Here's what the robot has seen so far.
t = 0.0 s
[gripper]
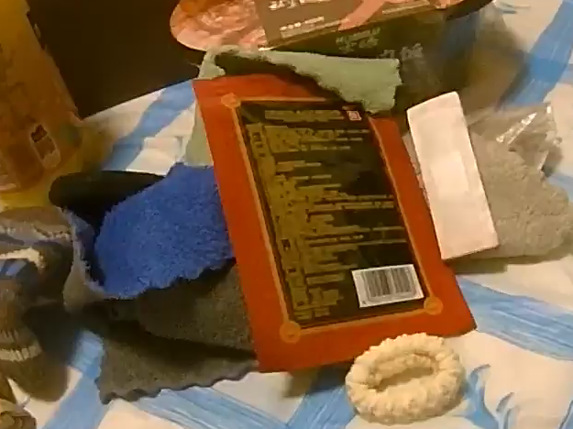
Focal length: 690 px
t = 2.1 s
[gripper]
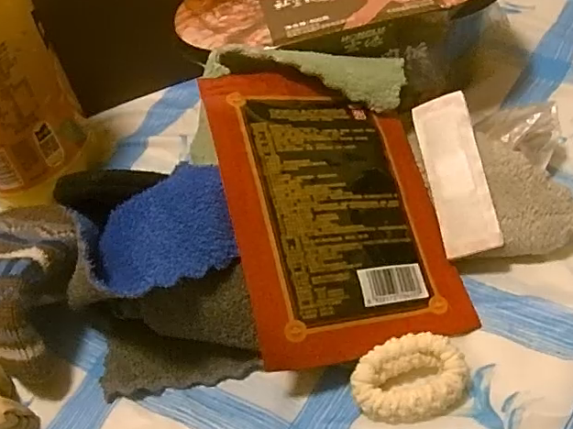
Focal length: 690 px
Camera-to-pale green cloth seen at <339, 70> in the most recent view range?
The camera is 0.356m from the pale green cloth seen at <339, 70> in the most recent view.
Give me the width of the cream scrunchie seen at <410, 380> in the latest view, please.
Maybe 0.054m.
